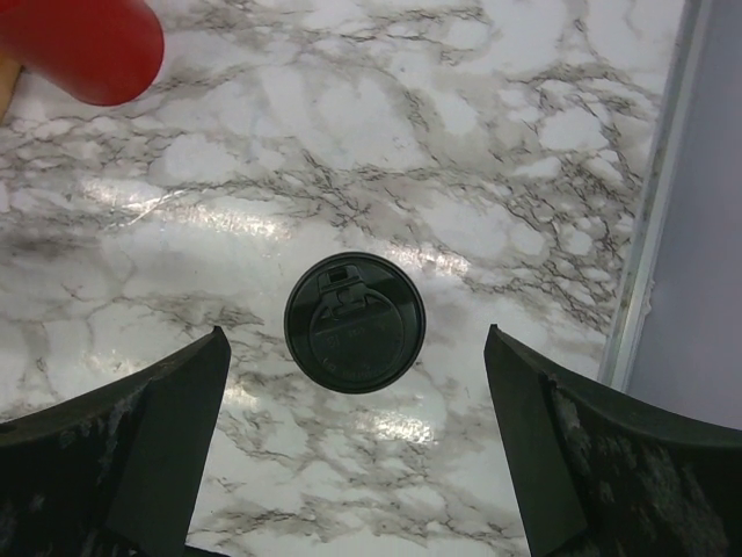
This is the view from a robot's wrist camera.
the black lid at 354,319 lateral displacement from the jaws ... 0.006 metres to the left
remaining TCP advance to the black lid at 354,319 ... 0.082 metres
